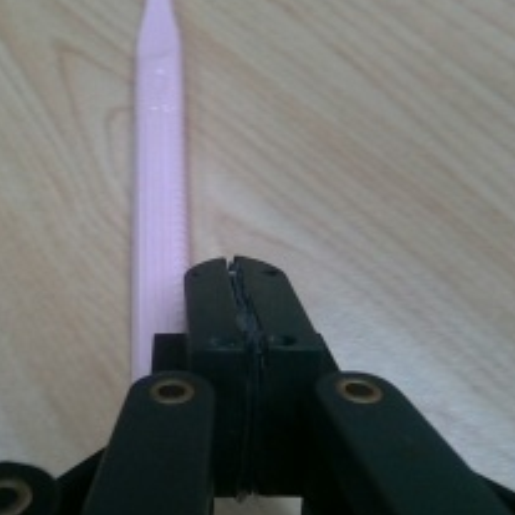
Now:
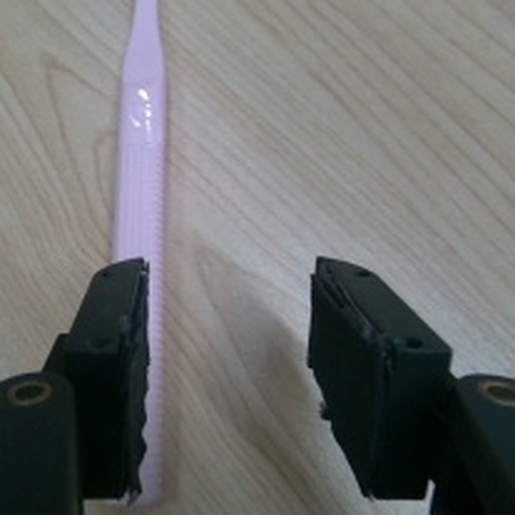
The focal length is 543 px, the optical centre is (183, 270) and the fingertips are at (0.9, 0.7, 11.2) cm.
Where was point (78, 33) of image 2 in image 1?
[90, 19]
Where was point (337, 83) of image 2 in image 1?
[356, 54]
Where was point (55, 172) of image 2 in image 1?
[66, 148]
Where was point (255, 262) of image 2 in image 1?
[280, 228]
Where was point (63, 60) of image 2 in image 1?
[75, 44]
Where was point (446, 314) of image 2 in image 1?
[494, 276]
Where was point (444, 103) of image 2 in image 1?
[471, 68]
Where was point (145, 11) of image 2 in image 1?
out of view
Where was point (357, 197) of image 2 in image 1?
[386, 161]
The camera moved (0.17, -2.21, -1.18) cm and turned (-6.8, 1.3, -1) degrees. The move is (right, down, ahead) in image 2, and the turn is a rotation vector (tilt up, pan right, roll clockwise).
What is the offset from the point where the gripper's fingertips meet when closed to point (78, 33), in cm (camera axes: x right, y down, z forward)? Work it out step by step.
In image 1: (90, 19)
Lens distortion: small
Without the rotation = (90, 19) rotated by (6.8, -1.3, 1) degrees = (76, -67)
Parallax in y = -67 - 33 = -100 px
Pixels from centre = -67 - 270 = -337 px
Depth = (focal length * move down - pixels from centre * move ahead) / parallax = (543 * (-2.21) - (-337) * (-1.18)) / (-100) = (-1200.03 - 397.66) / (-100) = -1597.69 / (-100) = 16.0 cm
Right of the camera = (x - centre x) * depth / focal length = (78 - 183) * 16.0 / 543 = -3.1 cm
Down from the camera = (y - centre y) * depth / focal length = (33 - 270) * 16.0 / 543 = -7.0 cm
Offset = (right, down, depth) - fingertips = (-3.1, -7.0, 16.0) - (0.9, 0.7, 11.2) = (-4.0, -7.7, 4.8) cm
Would the fingertips close on that exact spot? no
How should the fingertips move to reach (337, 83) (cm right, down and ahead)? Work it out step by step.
In image 1: (356, 54)
Lens distortion: small
Without the rotation = (356, 54) rotated by (6.8, -1.3, 1) degrees = (356, -20)
Parallax in y = -20 - 83 = -103 px
Pixels from centre = -20 - 270 = -290 px
Depth = (focal length * move down - pixels from centre * move ahead) / parallax = (543 * (-2.21) - (-290) * (-1.18)) / (-103) = (-1200.03 - 342.2) / (-103) = -1542.23 / (-103) = 15.0 cm
Right of the camera = (x - centre x) * depth / focal length = (337 - 183) * 15.0 / 543 = 4.3 cm
Down from the camera = (y - centre y) * depth / focal length = (83 - 270) * 15.0 / 543 = -5.2 cm
Offset = (right, down, depth) - fingertips = (4.3, -5.2, 15.0) - (0.9, 0.7, 11.2) = (3.4, -5.9, 3.8) cm
Would the fingertips close on that exact spot? no
